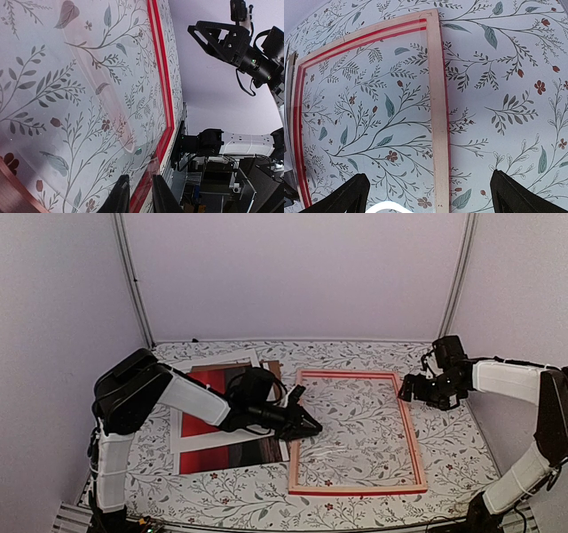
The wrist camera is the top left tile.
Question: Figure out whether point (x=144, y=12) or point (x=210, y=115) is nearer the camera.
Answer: point (x=144, y=12)

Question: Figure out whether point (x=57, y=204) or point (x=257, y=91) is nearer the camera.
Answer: point (x=57, y=204)

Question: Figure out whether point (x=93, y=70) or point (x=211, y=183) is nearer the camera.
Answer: point (x=93, y=70)

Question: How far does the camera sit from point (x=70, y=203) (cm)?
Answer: 10.3 centimeters

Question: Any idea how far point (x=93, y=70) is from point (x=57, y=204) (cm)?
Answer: 12.4 centimeters

